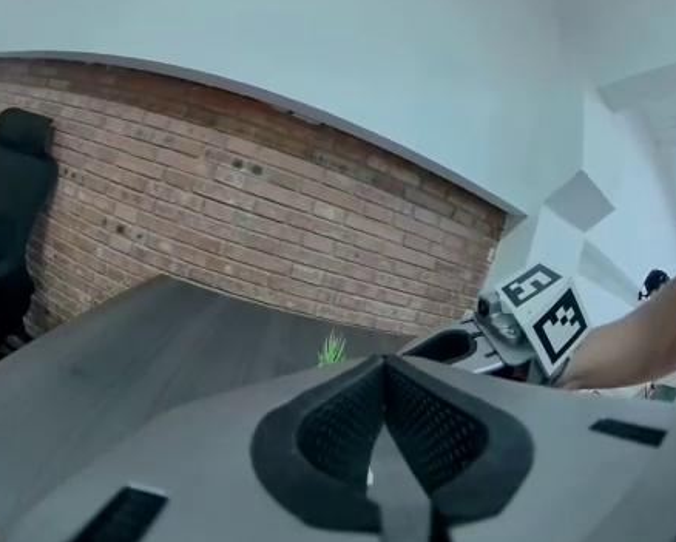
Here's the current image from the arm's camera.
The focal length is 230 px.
estimated depth of point x=380, y=331:
35.9 inches
point x=537, y=90 depth:
24.7 inches
point x=363, y=90 depth from viewpoint:
23.2 inches
farther object (point x=482, y=142 | point x=522, y=363):
point x=482, y=142
depth reading for point x=516, y=206:
29.2 inches
